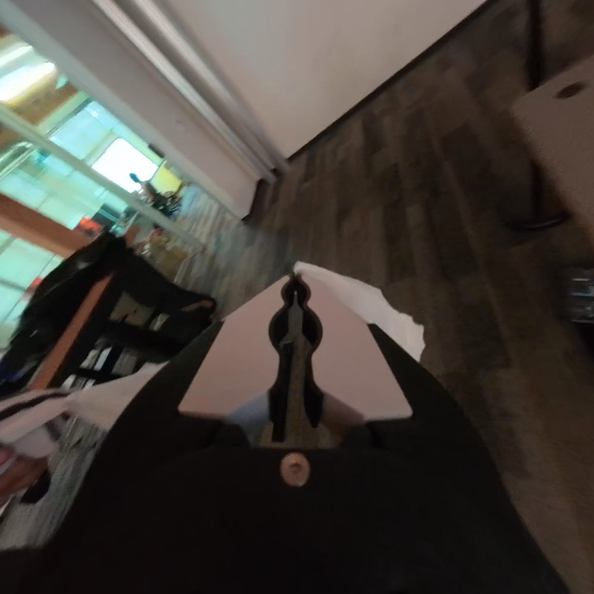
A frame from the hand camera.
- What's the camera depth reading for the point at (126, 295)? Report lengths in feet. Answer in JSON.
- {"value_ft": 4.5}
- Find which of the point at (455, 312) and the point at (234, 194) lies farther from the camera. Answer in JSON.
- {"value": "point at (234, 194)"}
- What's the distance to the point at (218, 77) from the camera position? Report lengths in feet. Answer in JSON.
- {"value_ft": 7.7}
